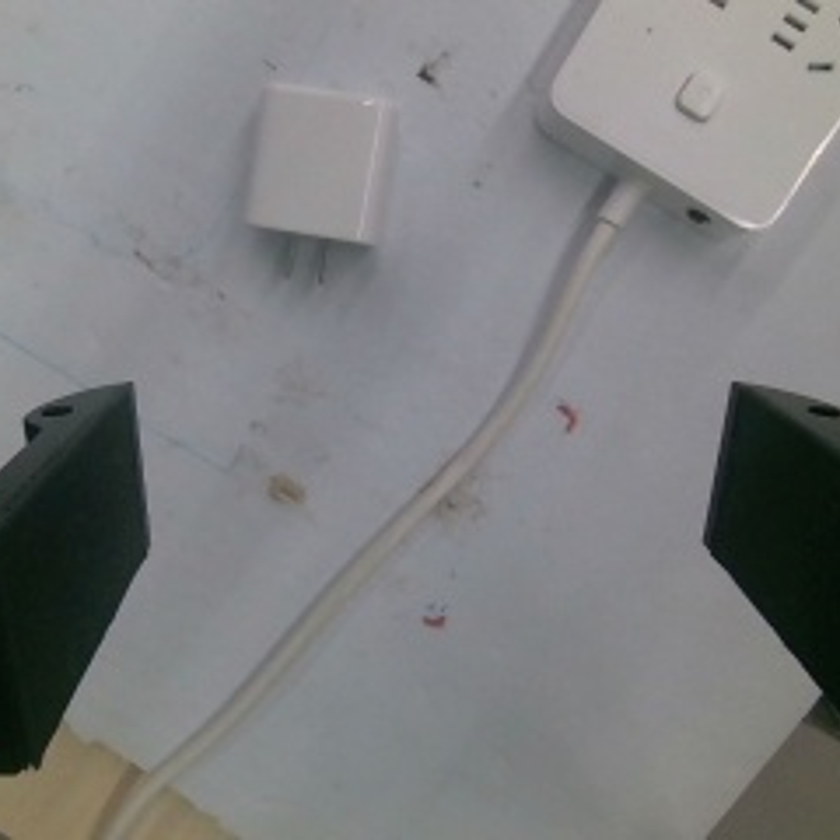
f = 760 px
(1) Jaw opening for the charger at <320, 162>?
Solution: It measures about 4.6 centimeters.
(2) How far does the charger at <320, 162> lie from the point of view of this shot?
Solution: About 25.4 centimeters from the camera.
